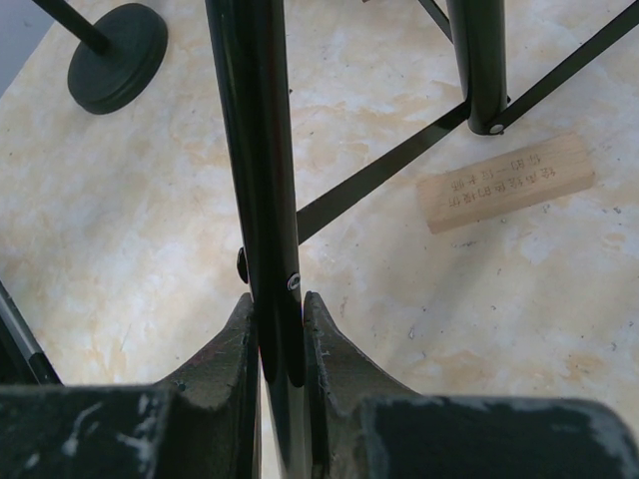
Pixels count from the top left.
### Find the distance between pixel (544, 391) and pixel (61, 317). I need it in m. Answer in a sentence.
It's about 0.323m.

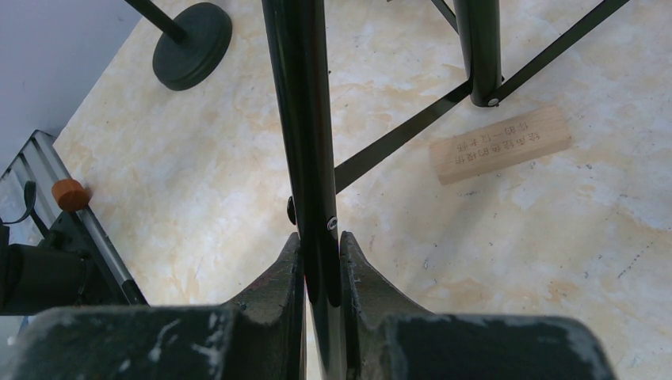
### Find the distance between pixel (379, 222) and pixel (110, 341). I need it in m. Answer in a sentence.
It's about 0.211m.

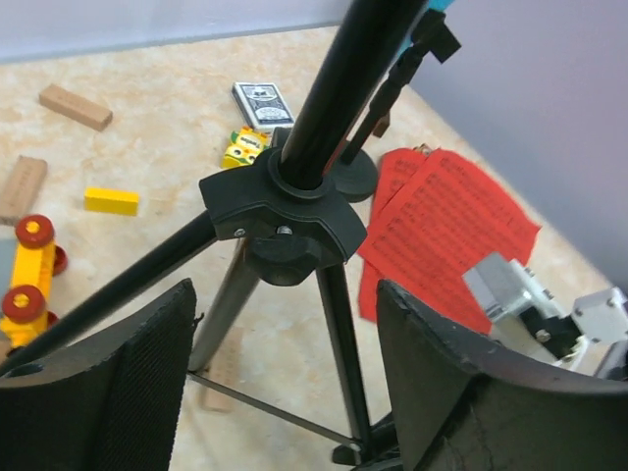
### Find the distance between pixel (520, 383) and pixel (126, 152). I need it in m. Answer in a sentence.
It's about 0.489m.

